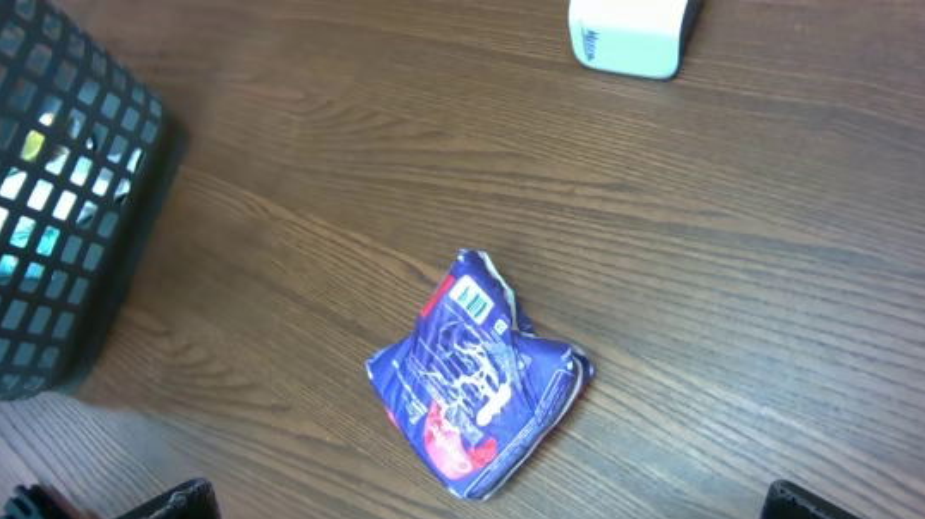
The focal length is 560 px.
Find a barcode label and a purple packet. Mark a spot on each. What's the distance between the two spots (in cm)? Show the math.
Barcode label: pixel (470, 298), depth ~ 38.7 cm
Purple packet: pixel (478, 384), depth ~ 36.5 cm
Offset in the image plane ~ 5.7 cm
Depth offset = 38.7 - 36.5 = 2.2 cm
Straight-line distance = sqrt(offset in the image plane**2 + depth offset**2) = sqrt(5.7**2 + 2.2**2) = 6.1 cm
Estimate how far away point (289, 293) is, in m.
0.524
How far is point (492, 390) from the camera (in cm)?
36.1
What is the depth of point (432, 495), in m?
0.421
